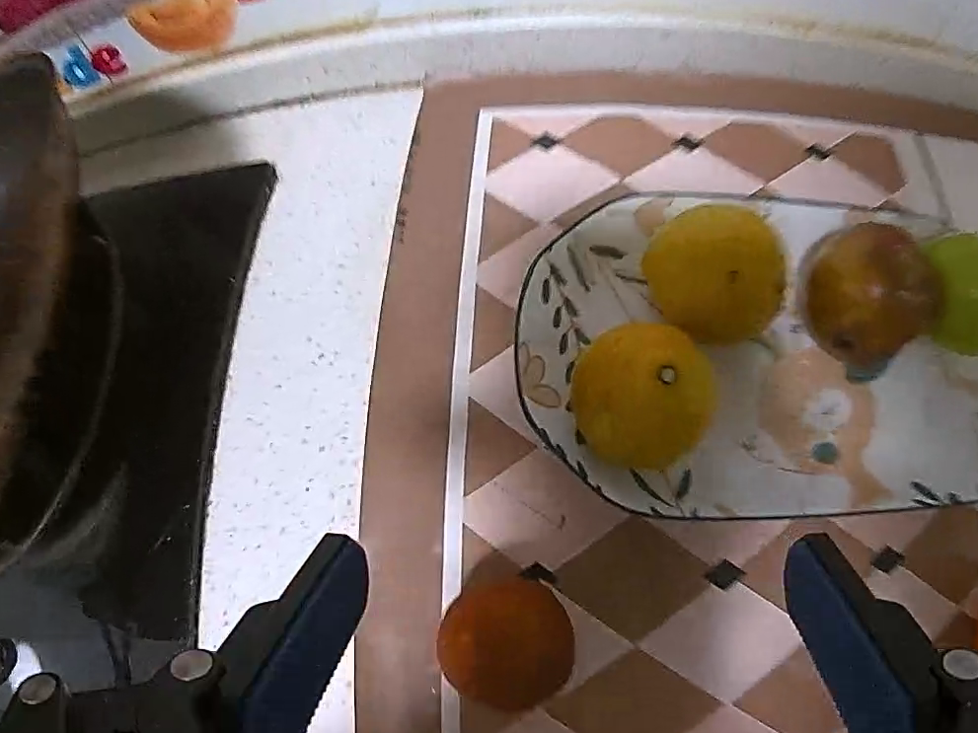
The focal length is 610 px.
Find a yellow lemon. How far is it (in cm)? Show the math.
Pixel: (642, 390)
Endpoints: (639, 468), (648, 322)
Apparent size = √((648 − 639)² + (468 − 322)²) = 146 px
Physical size ≈ 5.7 cm
Distance from the camera = focal length × physical size / apparent size = 610 × 5.7 / 146 = 23.8 cm
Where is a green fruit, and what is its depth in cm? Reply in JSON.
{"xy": [976, 283], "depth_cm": 24.2}
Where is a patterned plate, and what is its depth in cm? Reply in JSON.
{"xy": [801, 439], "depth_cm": 27.0}
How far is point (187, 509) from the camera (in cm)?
26.4
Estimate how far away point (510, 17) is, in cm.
32.5
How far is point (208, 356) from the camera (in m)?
0.29
